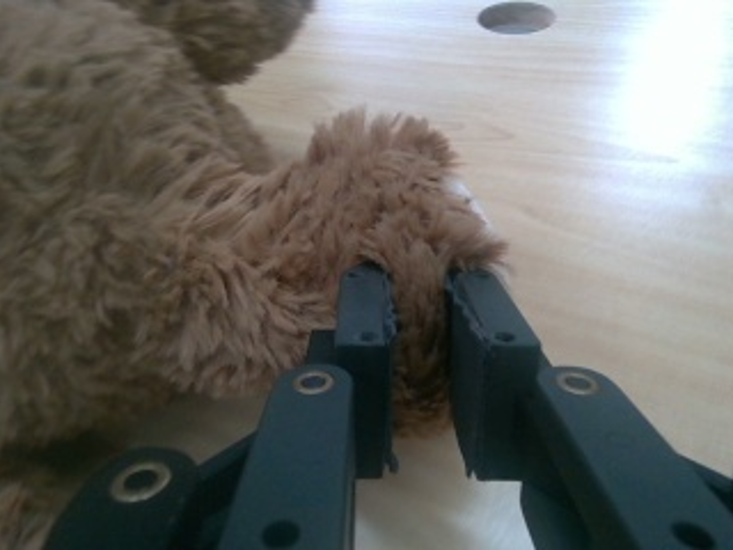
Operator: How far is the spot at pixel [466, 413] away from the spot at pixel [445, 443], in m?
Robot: About 0.07 m.
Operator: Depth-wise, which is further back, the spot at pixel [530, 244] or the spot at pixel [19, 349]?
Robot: Probably the spot at pixel [530, 244].
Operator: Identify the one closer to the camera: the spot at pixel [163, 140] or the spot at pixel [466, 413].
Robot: The spot at pixel [466, 413] is closer.
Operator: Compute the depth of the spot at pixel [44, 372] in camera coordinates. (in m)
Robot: Its depth is about 0.10 m.
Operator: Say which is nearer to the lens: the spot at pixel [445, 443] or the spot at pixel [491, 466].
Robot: The spot at pixel [491, 466] is nearer.
